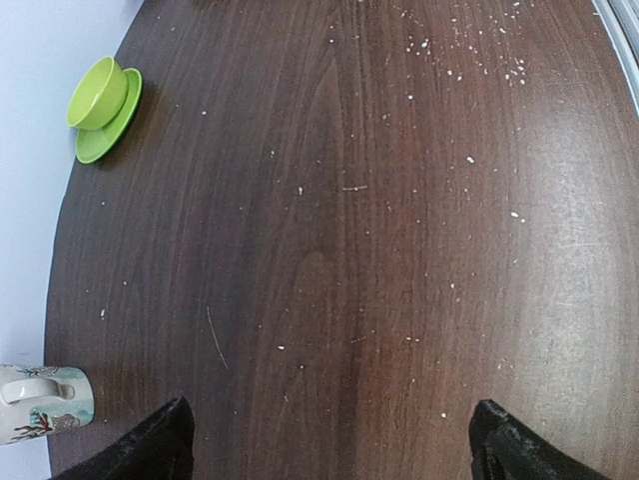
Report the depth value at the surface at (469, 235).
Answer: 21 centimetres
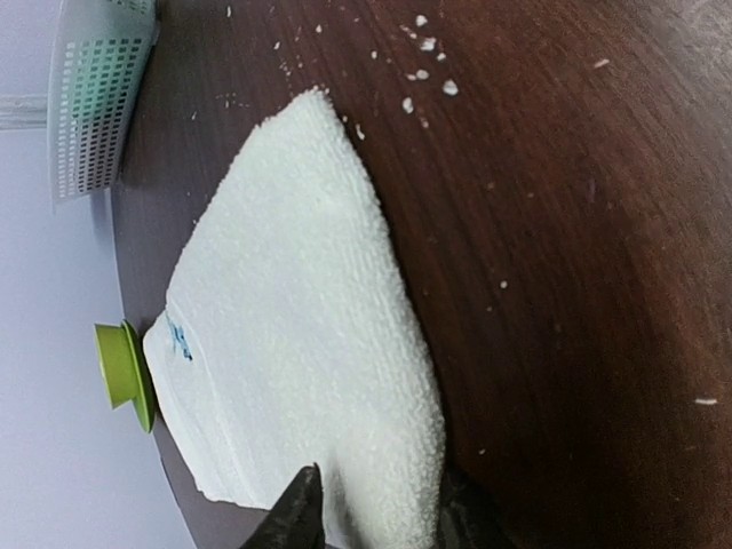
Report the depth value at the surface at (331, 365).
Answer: 11 centimetres
